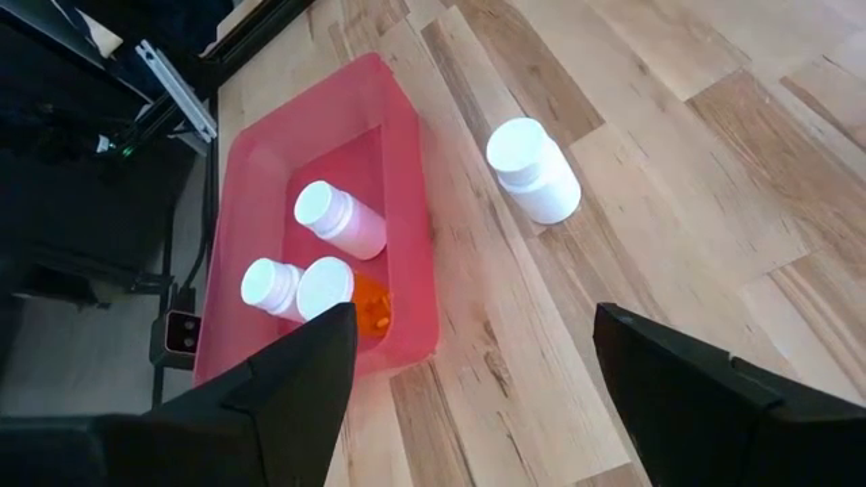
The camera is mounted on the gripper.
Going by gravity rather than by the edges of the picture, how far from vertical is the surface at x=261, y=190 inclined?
~1°
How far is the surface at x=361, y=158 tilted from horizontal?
~1°
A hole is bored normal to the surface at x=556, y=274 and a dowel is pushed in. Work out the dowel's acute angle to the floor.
~90°
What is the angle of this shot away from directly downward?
~39°
